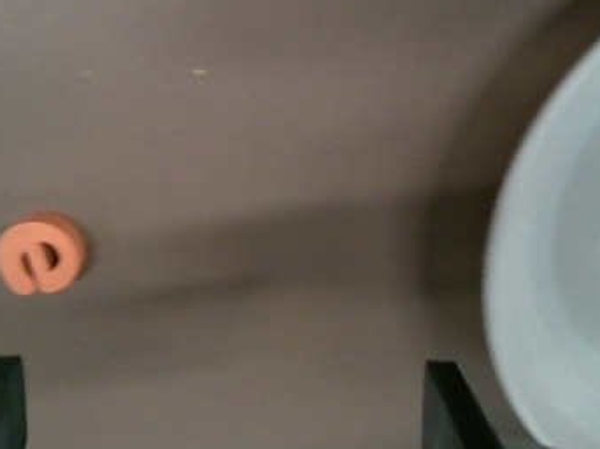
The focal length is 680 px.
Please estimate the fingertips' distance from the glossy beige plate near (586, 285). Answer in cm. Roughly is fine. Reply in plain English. I'd put it at 13 cm.
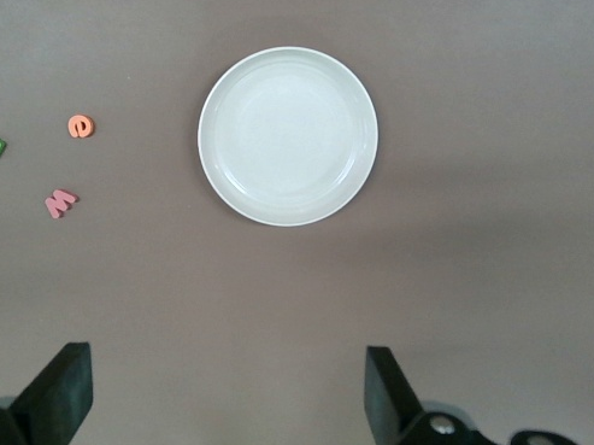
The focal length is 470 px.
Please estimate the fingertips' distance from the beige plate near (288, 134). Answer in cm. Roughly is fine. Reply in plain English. I'd put it at 39 cm.
